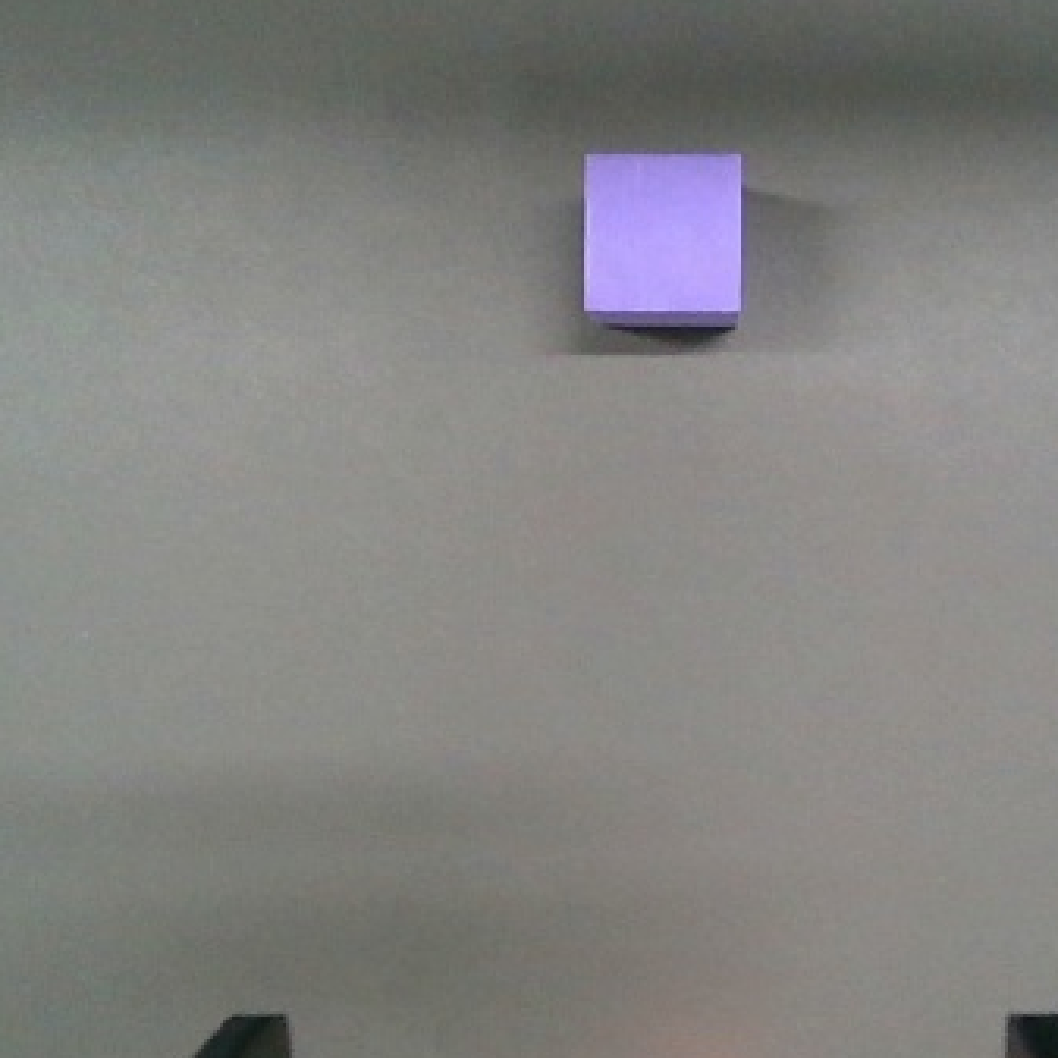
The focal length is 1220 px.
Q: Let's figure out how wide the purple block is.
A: 5.9 cm.
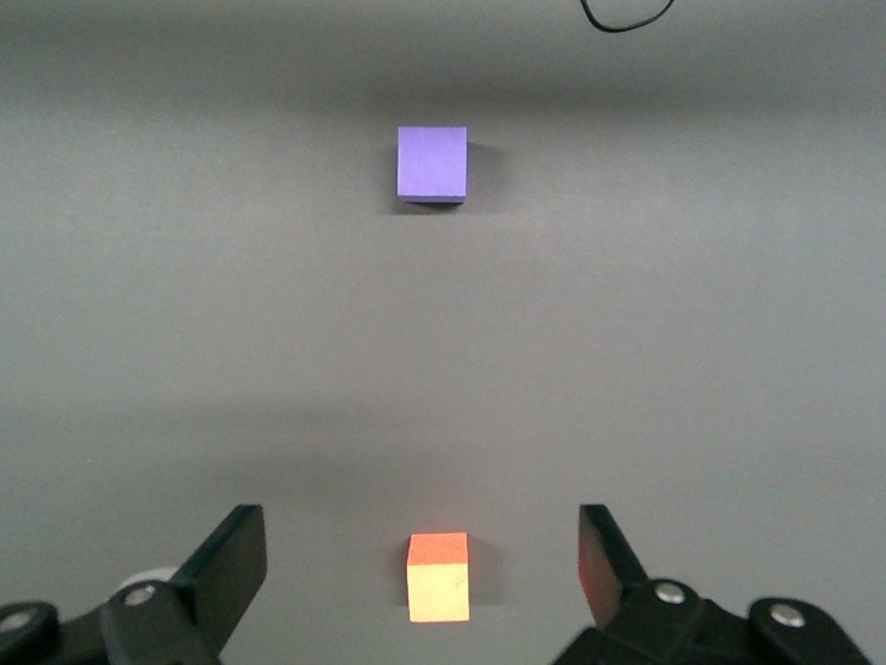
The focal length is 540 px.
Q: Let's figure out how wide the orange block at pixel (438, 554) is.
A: 6.0 cm.
